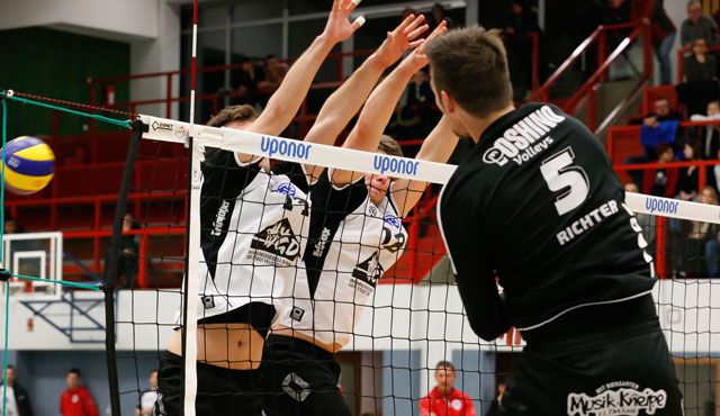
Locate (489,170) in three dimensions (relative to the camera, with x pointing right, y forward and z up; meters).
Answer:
(0.35, 3.12, 0.10)

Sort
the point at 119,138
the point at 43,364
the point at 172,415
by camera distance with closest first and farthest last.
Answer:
the point at 172,415, the point at 43,364, the point at 119,138

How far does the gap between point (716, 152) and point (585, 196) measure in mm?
10198

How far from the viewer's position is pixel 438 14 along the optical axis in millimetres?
15883

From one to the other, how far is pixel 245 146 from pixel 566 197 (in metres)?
1.82

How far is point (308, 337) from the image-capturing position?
508 centimetres

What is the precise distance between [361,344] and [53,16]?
8618 millimetres

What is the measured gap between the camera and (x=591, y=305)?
3053 mm

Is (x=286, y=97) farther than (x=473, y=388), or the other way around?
(x=473, y=388)

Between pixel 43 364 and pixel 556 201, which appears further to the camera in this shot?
pixel 43 364

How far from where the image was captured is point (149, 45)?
2077 centimetres

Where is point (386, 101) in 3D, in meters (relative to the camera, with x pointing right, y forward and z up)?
(0.12, 5.25, 0.48)

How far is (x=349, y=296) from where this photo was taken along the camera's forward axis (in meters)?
5.20

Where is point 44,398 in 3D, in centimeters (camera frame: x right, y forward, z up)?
(-444, 1638, -268)

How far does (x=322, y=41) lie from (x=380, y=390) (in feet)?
24.2

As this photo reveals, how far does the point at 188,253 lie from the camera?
440 centimetres

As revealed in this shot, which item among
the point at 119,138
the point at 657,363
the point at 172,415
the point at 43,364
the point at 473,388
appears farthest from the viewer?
the point at 119,138

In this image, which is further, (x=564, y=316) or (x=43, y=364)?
(x=43, y=364)

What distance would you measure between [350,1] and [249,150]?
0.82 meters

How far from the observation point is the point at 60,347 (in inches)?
607

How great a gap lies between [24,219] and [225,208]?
14585 millimetres

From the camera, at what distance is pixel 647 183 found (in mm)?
12727

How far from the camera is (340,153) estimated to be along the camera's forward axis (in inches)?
194
